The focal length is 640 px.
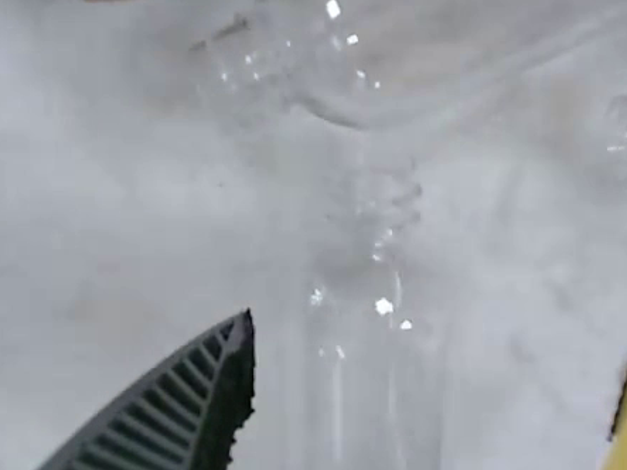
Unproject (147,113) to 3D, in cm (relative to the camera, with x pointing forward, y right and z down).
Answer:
(15.0, -3.9, -2.8)

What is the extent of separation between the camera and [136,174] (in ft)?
0.509

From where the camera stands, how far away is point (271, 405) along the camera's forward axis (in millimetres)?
177

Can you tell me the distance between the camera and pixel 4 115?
0.497 feet

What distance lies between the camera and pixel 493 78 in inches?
5.66

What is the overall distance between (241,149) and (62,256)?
2.17 inches

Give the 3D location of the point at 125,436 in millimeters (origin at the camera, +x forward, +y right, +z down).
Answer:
(94, -28, 30)

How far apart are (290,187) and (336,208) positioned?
0.040ft

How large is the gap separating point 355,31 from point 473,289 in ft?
0.229

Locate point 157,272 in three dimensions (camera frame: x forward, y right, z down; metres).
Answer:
(0.164, -0.040, 0.010)

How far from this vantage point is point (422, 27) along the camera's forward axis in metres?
0.140

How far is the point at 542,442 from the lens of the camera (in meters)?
0.178

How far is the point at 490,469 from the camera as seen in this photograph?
0.597 feet

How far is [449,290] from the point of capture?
0.535ft

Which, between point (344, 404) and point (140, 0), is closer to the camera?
point (140, 0)

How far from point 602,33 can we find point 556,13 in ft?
0.036

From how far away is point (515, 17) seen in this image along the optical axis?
0.139 meters

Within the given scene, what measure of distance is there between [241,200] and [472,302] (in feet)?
0.210

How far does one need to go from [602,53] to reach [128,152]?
0.110 meters
